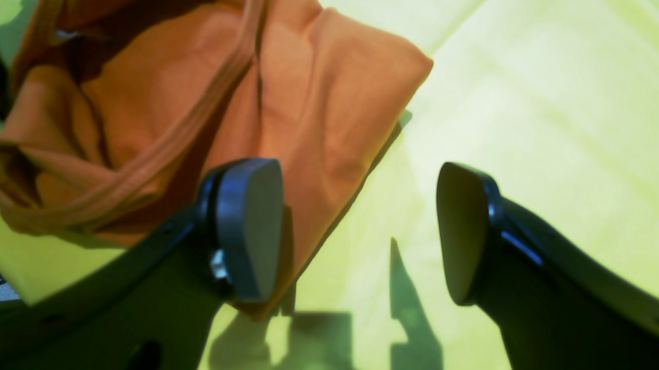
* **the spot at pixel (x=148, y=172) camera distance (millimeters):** 154
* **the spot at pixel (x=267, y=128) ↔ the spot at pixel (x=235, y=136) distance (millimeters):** 18
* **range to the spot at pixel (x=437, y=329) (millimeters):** 208
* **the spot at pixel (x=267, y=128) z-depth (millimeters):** 182
